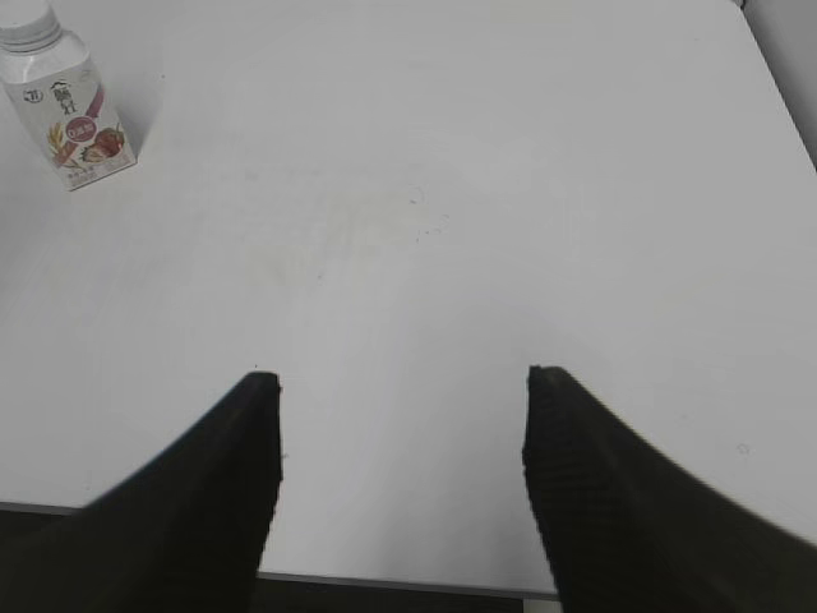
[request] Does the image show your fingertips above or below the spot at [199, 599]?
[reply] above
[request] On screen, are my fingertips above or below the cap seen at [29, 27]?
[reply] below
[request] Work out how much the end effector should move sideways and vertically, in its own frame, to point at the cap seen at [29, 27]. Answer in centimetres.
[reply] left by 21.1 and up by 5.7
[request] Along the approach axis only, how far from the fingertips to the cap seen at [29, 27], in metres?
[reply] 0.300
